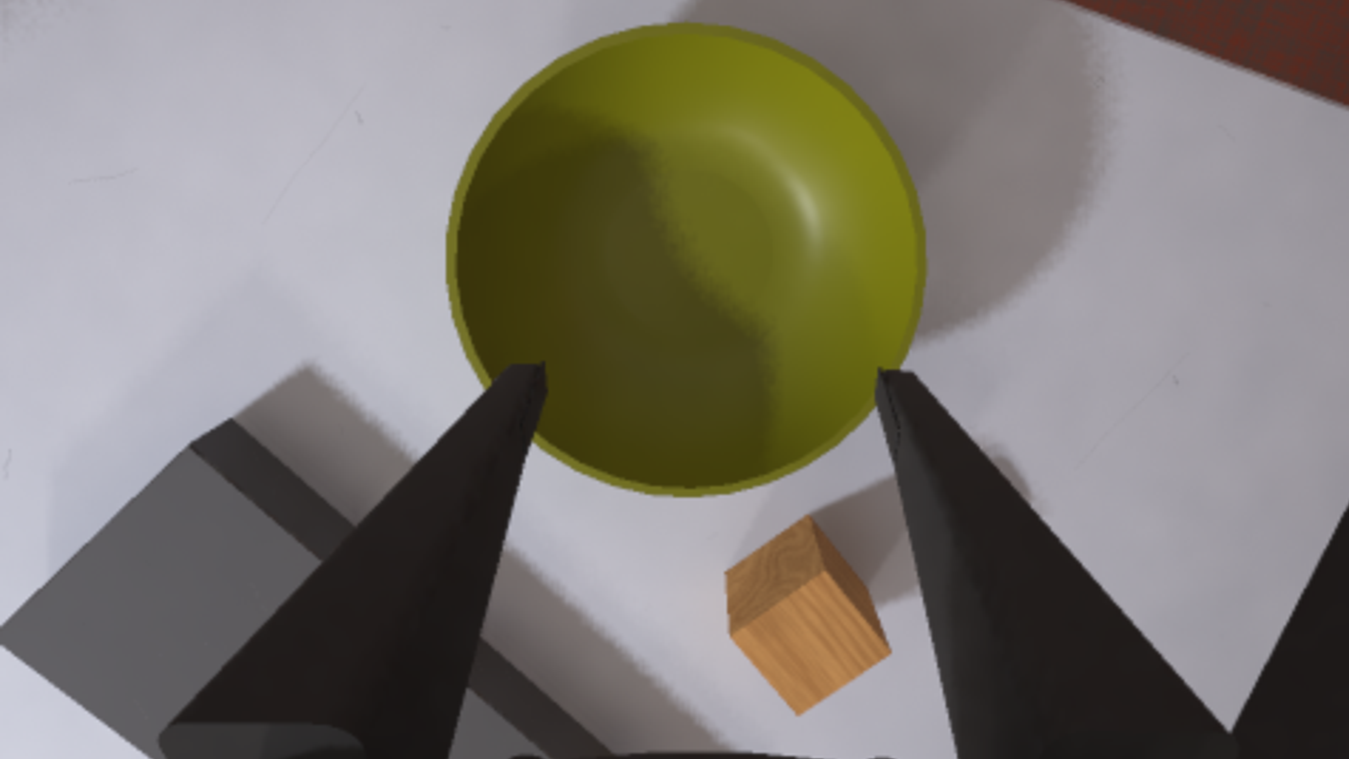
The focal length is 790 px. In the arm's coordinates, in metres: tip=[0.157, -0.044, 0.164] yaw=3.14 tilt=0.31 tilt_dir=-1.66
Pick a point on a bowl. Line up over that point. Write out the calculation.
Bowl: pixel (688, 257)
Going straight down, the gripper lands at: (705, 287)
Error right in the image ≈ -0.006 m
Error up in the image ≈ 0.010 m
Image right, in the arm's axes = (cos(yaw), sin(yaw)) = (cos(3.14), sin(3.14)) = (-1.000, 0.002)
Image up, in the arm's axes = (-sin(yaw), cos(yaw)) = (-0.002, -1.000)
Move = error right · image right + error up · image up = -0.006 · (-1.000, 0.002) + 0.010 · (-0.002, -1.000) = (0.006, -0.010) m
Target = tip + move = (0.157, -0.044) + (0.006, -0.010) = (0.163, -0.054) m
Length of the move = √(0.006² + (-0.010)²) = 0.012 m
Lined up before moving (within 0.02 m)? 0.012 < 0.02, so yes
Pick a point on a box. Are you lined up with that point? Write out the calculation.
Box: pixel (214, 592)
Going straight down, the gripper lands at: (705, 287)
Error right in the image ≈ -0.159 m
Error up in the image ≈ -0.099 m
Image right, in the arm's axes = (cos(yaw), sin(yaw)) = (cos(3.14), sin(3.14)) = (-1.000, 0.002)
Image up, in the arm's axes = (-sin(yaw), cos(yaw)) = (-0.002, -1.000)
Move = error right · image right + error up · image up = -0.159 · (-1.000, 0.002) + (-0.099) · (-0.002, -1.000) = (0.159, 0.099) m
Target = tip + move = (0.157, -0.044) + (0.159, 0.099) = (0.316, 0.055) m
Length of the move = √(0.159² + 0.099²) = 0.187 m
Lined up (within 0.02 m)? 0.187 ≥ 0.02, so no
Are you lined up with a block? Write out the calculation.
Block: pixel (802, 615)
Going straight down, the gripper lands at: (705, 287)
Error right in the image ≈ 0.032 m
Error up in the image ≈ -0.100 m
Image right, in the arm's axes = (cos(yaw), sin(yaw)) = (cos(3.14), sin(3.14)) = (-1.000, 0.002)
Image up, in the arm's axes = (-sin(yaw), cos(yaw)) = (-0.002, -1.000)
Move = error right · image right + error up · image up = 0.032 · (-1.000, 0.002) + (-0.100) · (-0.002, -1.000) = (-0.032, 0.100) m
Target = tip + move = (0.157, -0.044) + (-0.032, 0.100) = (0.125, 0.056) m
Length of the move = √((-0.032)² + 0.100²) = 0.105 m
Lined up (within 0.02 m)? 0.105 ≥ 0.02, so no
